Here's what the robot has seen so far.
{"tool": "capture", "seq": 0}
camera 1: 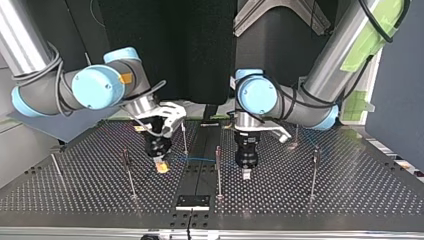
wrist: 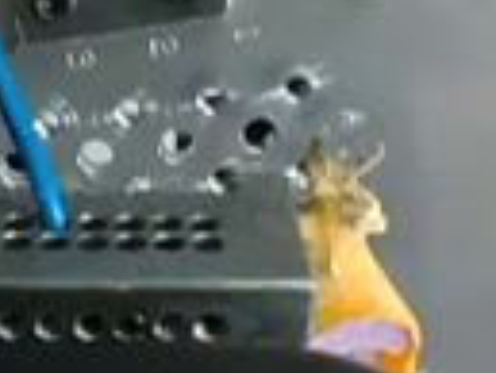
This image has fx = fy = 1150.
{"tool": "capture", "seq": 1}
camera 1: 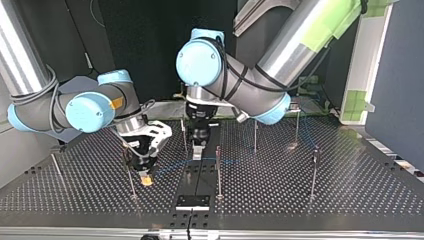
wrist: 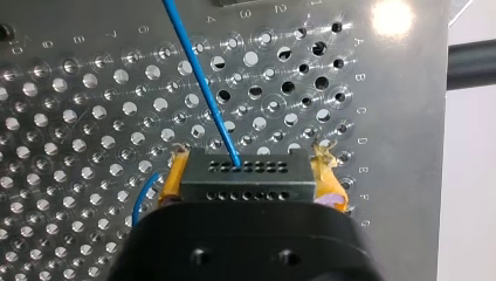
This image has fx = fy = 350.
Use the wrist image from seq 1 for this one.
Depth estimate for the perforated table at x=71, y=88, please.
225 mm
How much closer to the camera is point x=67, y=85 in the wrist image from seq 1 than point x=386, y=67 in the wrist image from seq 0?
75 mm
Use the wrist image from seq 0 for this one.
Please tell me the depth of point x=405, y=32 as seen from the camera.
298 mm
